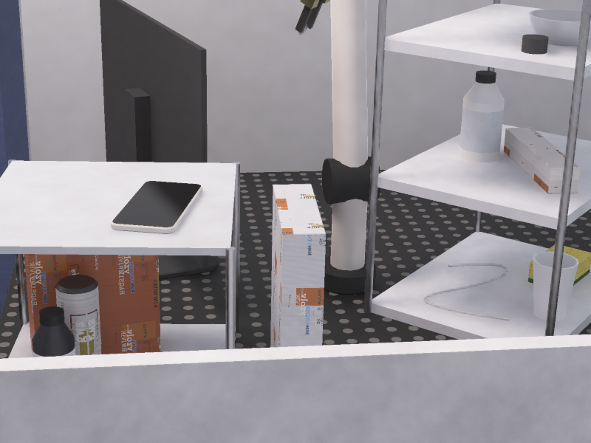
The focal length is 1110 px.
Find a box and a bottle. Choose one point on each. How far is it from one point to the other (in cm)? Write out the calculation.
Box: at (297, 267), depth ~ 127.9 cm
Bottle: at (482, 119), depth ~ 164.6 cm
Offset across the image ~ 34.2 cm
Depth offset = 164.6 - 127.9 = 36.7 cm
Straight-line distance = sqrt(offset across the image**2 + depth offset**2) = sqrt(34.2**2 + 36.7**2) = 50.2 cm
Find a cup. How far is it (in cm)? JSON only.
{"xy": [544, 280], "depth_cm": 159.6}
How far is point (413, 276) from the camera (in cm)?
176.3
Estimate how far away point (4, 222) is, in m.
1.290
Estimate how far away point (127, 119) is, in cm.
178.8
